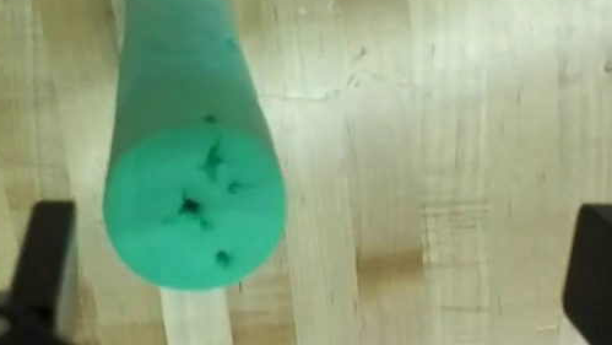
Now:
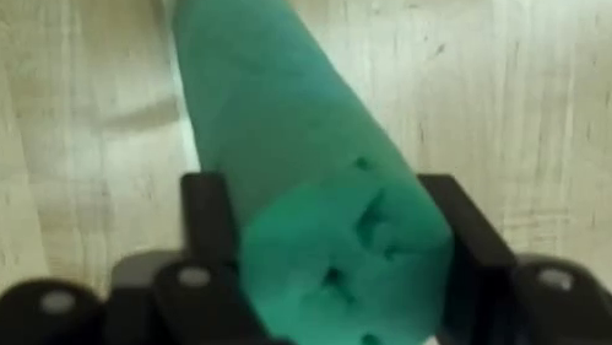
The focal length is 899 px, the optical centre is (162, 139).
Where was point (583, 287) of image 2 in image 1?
on the gripper
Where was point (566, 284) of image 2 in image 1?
on the gripper
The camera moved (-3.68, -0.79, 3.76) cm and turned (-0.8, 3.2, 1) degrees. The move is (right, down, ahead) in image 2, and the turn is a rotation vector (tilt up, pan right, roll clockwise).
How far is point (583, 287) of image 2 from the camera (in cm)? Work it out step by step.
Same point in image 1: it moves with the camera, so can't triangulate
Estimated depth ≈ 12.4 cm
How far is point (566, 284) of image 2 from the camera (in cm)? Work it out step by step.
Same point in image 1: it moves with the camera, so can't triangulate
Estimated depth ≈ 12.4 cm
